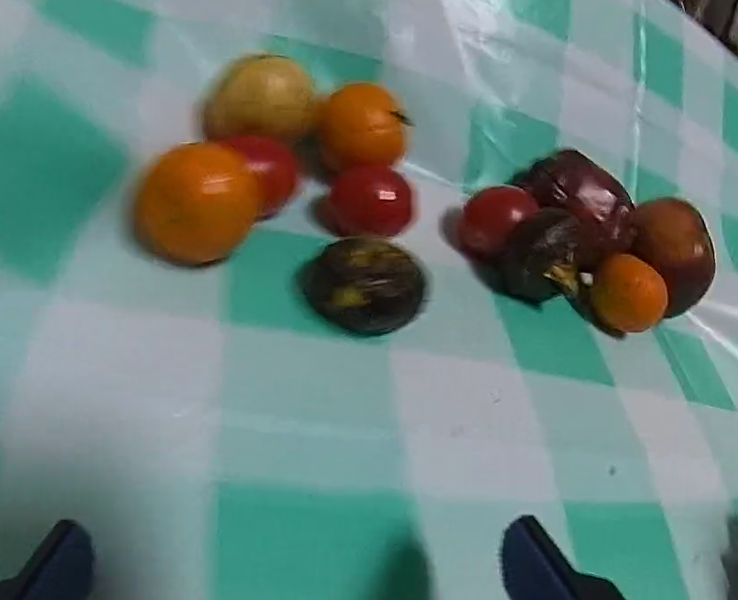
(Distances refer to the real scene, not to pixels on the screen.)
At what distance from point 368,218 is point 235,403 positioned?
3.92 inches

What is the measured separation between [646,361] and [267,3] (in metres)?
0.256

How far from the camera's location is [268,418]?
151mm

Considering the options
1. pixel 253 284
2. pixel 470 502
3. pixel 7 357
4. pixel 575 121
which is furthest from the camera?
pixel 575 121

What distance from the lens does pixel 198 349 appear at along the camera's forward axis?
0.525 feet

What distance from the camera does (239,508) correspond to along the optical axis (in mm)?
128

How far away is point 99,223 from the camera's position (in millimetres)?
170

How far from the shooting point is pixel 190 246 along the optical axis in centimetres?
17.2

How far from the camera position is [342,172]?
0.222 meters

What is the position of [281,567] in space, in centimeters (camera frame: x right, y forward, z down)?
(-2.0, 12.1, 6.5)

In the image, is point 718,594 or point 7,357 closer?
point 7,357

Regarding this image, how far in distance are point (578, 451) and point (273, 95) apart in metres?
0.180

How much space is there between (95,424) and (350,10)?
0.739ft

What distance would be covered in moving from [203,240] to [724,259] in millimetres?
354

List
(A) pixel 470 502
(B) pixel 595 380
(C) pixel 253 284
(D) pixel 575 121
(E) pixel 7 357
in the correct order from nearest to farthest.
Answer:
(E) pixel 7 357, (A) pixel 470 502, (C) pixel 253 284, (B) pixel 595 380, (D) pixel 575 121

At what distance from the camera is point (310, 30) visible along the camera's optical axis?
0.810 feet

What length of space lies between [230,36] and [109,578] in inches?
9.28

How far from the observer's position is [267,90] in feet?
0.679

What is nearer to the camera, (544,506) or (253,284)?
(544,506)

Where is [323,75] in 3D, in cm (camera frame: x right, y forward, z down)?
(-1.9, 25.3, -11.1)

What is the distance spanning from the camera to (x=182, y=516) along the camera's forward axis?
0.121 m

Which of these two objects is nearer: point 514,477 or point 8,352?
point 8,352

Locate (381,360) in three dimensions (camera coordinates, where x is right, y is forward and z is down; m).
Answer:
(0.004, 0.184, 0.020)
